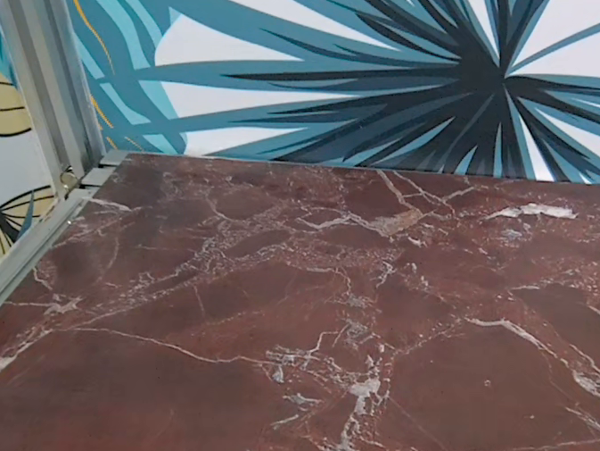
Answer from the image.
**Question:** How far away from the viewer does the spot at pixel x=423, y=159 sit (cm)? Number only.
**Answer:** 45.6

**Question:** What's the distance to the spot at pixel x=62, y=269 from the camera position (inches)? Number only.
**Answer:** 13.7

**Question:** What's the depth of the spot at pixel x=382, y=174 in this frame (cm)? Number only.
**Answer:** 41.9

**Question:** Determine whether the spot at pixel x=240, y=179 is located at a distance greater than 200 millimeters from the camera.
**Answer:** yes

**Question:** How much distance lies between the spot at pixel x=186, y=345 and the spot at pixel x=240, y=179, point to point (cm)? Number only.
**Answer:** 15.4

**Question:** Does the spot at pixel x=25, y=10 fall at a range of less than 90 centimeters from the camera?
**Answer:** yes

